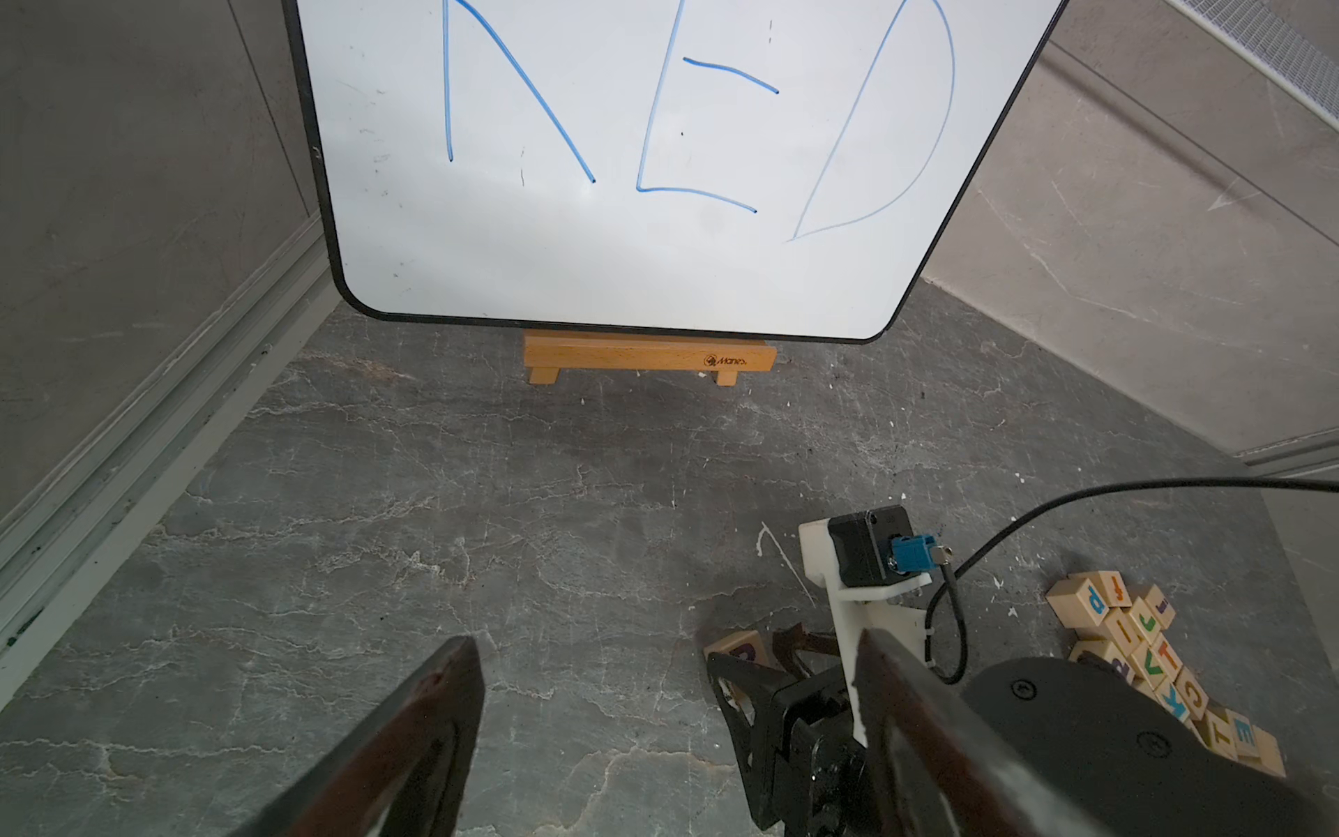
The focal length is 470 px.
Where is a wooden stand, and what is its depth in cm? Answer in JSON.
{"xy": [646, 354], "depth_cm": 32.8}
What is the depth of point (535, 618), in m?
0.289
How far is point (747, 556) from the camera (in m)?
0.354
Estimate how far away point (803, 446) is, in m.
0.415
